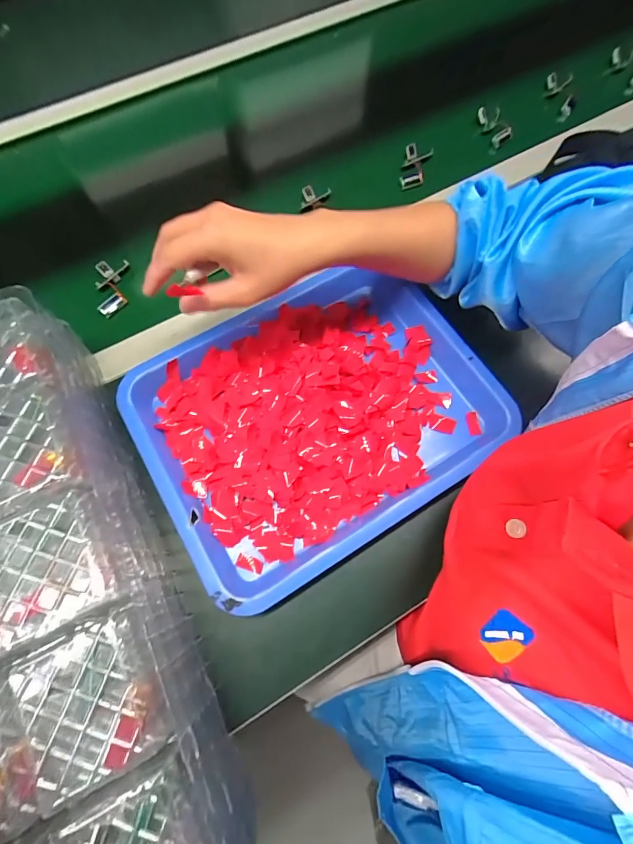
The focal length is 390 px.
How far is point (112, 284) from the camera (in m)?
0.454
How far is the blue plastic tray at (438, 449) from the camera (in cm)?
39.0
